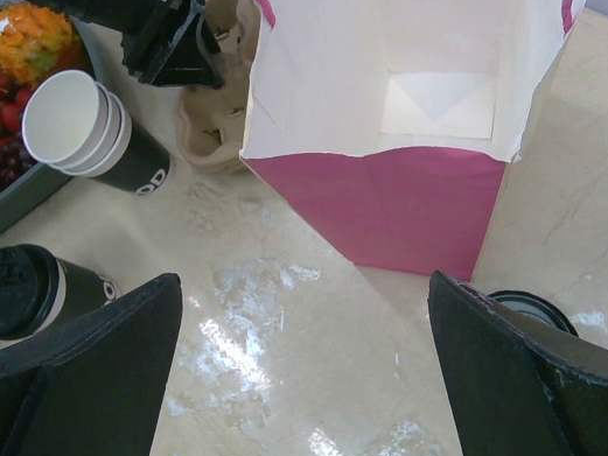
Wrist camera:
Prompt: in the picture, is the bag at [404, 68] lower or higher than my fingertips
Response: higher

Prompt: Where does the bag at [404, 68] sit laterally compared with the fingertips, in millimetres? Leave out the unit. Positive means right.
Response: 101

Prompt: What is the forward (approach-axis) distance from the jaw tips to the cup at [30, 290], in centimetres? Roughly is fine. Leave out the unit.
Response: 13

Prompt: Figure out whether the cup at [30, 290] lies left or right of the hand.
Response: left

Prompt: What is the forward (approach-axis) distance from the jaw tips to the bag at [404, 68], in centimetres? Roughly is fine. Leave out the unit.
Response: 35

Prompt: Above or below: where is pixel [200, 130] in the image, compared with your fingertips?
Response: above

